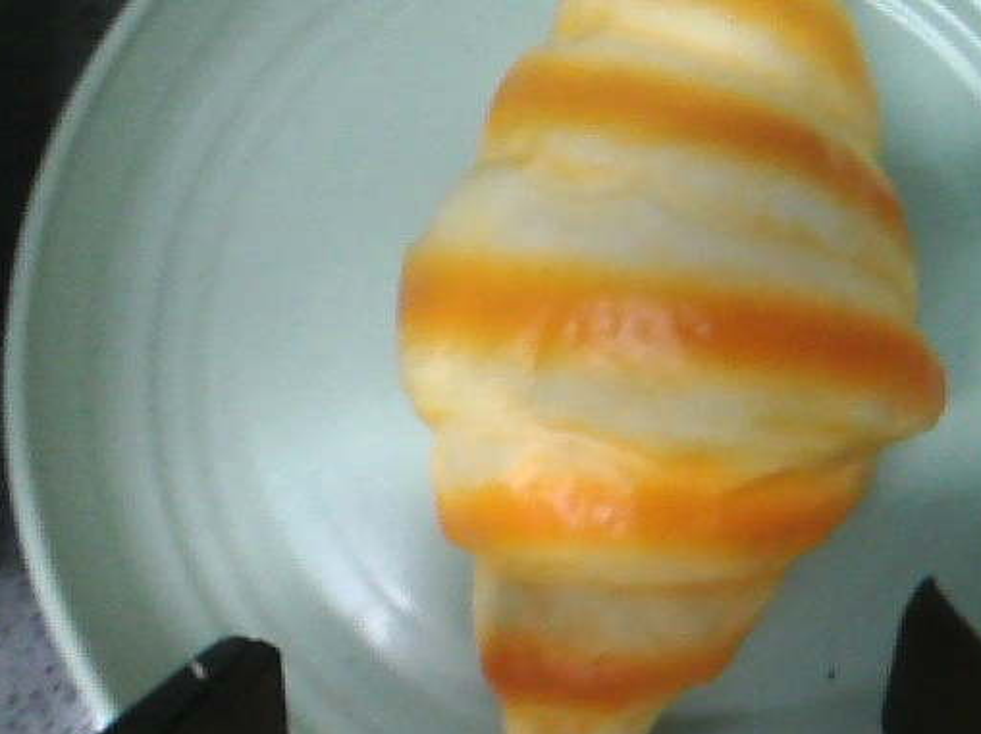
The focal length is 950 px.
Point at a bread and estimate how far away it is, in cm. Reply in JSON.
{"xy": [665, 351], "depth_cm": 12.1}
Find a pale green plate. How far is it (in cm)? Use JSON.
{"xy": [218, 444], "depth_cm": 17.0}
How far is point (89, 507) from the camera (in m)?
0.16
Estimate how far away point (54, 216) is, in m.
0.16
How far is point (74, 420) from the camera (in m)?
0.16
